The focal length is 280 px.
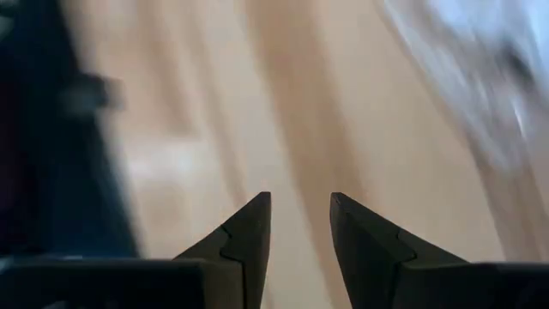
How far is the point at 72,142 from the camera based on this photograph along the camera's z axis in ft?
0.76

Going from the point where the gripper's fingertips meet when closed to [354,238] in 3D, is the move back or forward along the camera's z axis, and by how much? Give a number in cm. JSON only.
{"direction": "back", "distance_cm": 2.9}

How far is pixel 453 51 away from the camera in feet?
0.42

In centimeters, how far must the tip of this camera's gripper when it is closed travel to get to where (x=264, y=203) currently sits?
2.2

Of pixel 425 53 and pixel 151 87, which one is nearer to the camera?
pixel 425 53

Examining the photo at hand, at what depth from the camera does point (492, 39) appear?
0.393 ft

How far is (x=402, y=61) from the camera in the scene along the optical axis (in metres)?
0.14

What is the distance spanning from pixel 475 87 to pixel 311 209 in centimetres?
10.0

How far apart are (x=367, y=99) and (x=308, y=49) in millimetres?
43

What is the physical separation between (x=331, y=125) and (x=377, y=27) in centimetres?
5.3

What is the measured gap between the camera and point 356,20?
0.14m

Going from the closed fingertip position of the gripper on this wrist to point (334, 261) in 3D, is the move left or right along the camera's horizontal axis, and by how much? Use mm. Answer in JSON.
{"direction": "right", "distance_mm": 24}

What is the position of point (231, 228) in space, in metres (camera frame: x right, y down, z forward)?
(-0.011, 0.019, 0.073)

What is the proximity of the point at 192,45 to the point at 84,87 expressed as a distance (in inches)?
4.05

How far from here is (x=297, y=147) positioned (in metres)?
0.16

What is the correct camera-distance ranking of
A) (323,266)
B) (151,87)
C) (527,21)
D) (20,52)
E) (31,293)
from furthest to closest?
(20,52) → (151,87) → (323,266) → (527,21) → (31,293)

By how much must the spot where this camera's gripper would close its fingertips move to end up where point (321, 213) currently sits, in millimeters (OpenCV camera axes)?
(16, 14, 50)

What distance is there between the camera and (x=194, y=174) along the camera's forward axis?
19.2cm

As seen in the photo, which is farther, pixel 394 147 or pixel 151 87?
pixel 151 87

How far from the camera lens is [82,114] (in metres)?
0.22

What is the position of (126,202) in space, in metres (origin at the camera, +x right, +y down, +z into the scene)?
(-0.117, 0.037, 0.220)

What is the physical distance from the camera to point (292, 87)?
0.519 ft

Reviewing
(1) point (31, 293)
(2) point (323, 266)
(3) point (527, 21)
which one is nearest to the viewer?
(1) point (31, 293)

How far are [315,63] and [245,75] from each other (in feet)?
0.14

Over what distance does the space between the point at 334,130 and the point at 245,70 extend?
0.07 m

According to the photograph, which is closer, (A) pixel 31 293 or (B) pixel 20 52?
(A) pixel 31 293

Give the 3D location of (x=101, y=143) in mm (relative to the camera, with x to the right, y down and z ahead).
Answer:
(-140, -10, 224)
